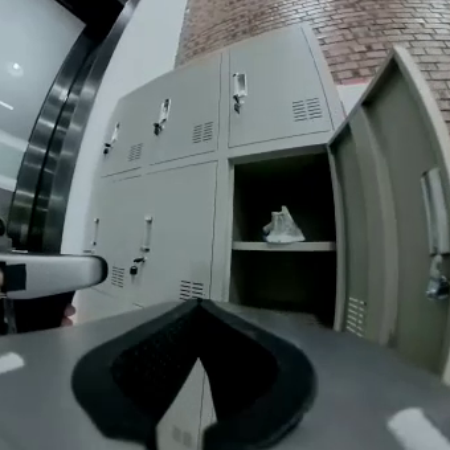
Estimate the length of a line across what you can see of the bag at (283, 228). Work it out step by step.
Real span ≈ 8.0 cm
Opposite edges: (265, 240), (294, 222)
Span in the image = √((294 − 265)² + (240 − 222)²) = 34 px
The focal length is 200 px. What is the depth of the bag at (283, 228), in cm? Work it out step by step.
Distance from the camera = focal length × real span / span in the image = 200 × 8.0 / 34 = 47.1 cm
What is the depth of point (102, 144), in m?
0.859
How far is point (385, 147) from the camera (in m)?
0.221
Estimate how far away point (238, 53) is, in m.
0.590
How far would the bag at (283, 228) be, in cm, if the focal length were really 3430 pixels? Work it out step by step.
Distance from the camera = focal length × real span / span in the image = 3430 × 8.0 / 34 = 807.1 cm
